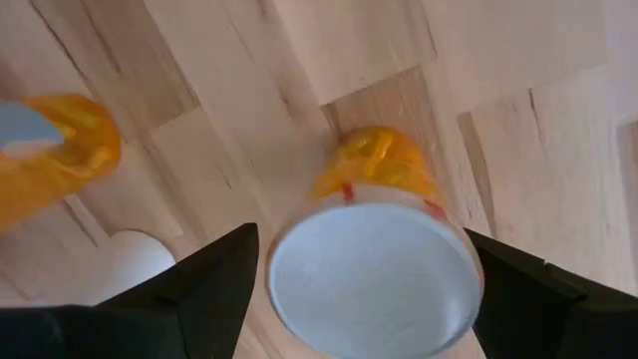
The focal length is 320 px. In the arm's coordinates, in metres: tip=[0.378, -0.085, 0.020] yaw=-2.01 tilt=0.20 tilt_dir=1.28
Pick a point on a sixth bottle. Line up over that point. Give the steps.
Sixth bottle: at (374, 269)
Spot straight below the gripper: (355, 235)
Error right in the picture ≈ 0.008 m
Error up in the picture ≈ 0.017 m (as if seen from straight overhead; perspective puts the point's pixel below the landing spot)
Picture right, in the arm's axes = (cos(yaw), sin(yaw)) = (cos(-2.01), sin(-2.01)) = (-0.425, -0.905)
Picture up, in the arm's axes = (-sin(yaw), cos(yaw)) = (0.905, -0.425)
Move = error right * picture right + error up * picture up = 0.008 * (-0.425, -0.905) + 0.017 * (0.905, -0.425) = (0.012, -0.014) m
New position = tip + move = (0.378, -0.085) + (0.012, -0.014) = (0.390, -0.099) m
Distance to move = sqrt(0.012^2 + (-0.014)^2) = 0.018 m
Already lined up (within 0.02 m)? 0.018 < 0.02, so yes
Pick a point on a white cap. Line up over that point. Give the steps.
White cap: at (284, 269)
Spot straight below the gripper: (355, 235)
Error right in the picture ≈ -0.010 m
Error up in the picture ≈ 0.015 m (as if seen from straight overhead; perspective puts the point's pixel below the landing spot)
Picture right, in the arm's axes = (cos(yaw), sin(yaw)) = (cos(-2.01), sin(-2.01)) = (-0.425, -0.905)
Picture up, in the arm's axes = (-sin(yaw), cos(yaw)) = (0.905, -0.425)
Move = error right * picture right + error up * picture up = -0.010 * (-0.425, -0.905) + 0.015 * (0.905, -0.425) = (0.018, 0.003) m
New position = tip + move = (0.378, -0.085) + (0.018, 0.003) = (0.396, -0.082) m
Distance to move = sqrt(0.018^2 + 0.003^2) = 0.018 m
Already lined up (within 0.02 m)? 0.018 < 0.02, so yes
